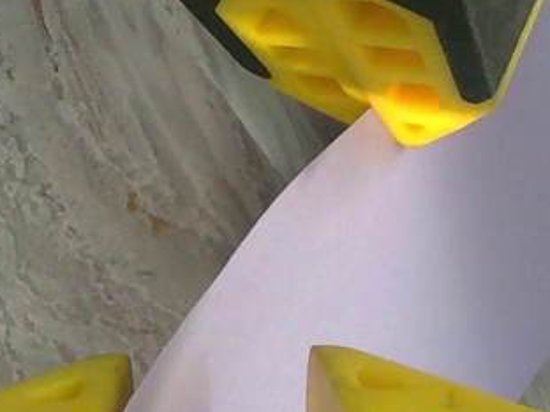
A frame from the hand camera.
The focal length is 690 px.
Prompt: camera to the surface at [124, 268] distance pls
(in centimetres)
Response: Roughly 15.1 centimetres.

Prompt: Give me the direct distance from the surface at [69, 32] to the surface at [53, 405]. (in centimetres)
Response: Roughly 10.6 centimetres.

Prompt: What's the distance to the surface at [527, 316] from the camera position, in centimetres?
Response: Roughly 19.0 centimetres.

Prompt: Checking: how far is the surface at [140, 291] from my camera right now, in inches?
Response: Roughly 5.9 inches.

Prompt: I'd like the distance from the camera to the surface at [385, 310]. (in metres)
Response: Roughly 0.154 metres.

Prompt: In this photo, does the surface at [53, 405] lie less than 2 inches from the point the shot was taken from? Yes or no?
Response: No.

